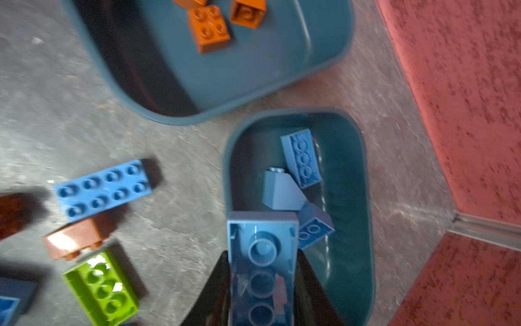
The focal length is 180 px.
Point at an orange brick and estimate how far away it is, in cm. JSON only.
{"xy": [207, 24], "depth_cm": 18.4}
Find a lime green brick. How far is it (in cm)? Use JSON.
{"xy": [96, 281], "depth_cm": 16.4}
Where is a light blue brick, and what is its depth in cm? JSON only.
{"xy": [263, 240], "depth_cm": 7.5}
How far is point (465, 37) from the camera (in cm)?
27.2
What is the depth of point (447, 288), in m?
0.373
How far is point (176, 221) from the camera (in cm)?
19.7
